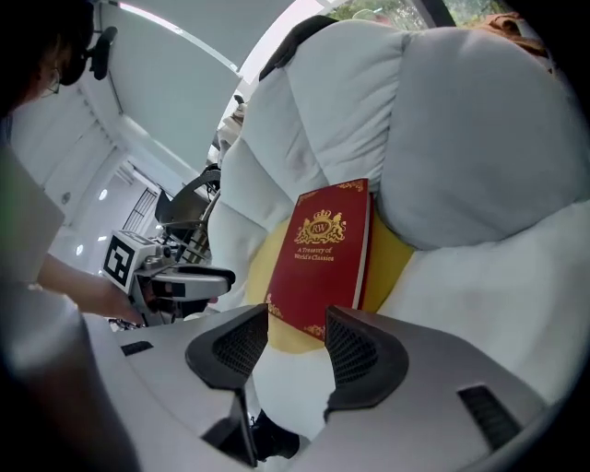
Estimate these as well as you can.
Give me the depth of pixel column 277, row 295.
About 244 millimetres.
camera to pixel column 279, row 361 distance pls
About 220 millimetres.
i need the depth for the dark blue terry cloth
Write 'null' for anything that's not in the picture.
null
Tell me the distance from the viewpoint to the book. Write 'null' for anything that's not in the picture.
About 214 millimetres.
